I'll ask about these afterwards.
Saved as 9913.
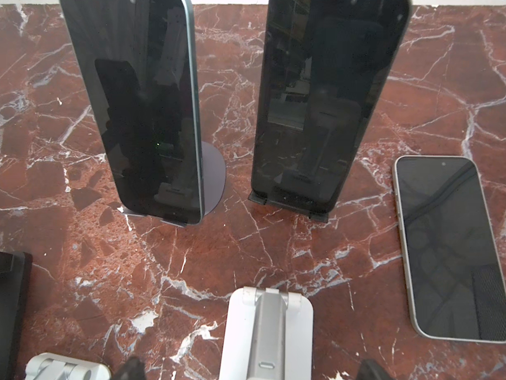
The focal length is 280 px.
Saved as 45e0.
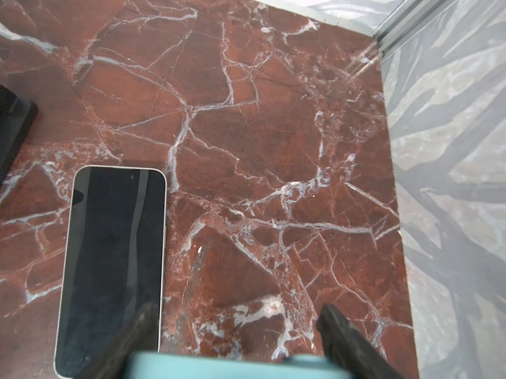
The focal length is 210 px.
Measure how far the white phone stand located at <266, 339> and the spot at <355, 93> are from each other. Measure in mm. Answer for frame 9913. 149 mm
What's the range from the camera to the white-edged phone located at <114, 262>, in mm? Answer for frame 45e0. 162 mm
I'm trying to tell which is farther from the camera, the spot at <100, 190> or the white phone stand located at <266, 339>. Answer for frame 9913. the spot at <100, 190>
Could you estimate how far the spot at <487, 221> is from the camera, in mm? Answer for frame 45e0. 257 mm
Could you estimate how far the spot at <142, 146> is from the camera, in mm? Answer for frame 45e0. 191 mm
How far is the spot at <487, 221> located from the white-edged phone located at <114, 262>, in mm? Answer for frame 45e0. 378 mm
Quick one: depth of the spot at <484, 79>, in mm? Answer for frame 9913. 314 mm
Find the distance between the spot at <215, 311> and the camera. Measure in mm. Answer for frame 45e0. 188 mm
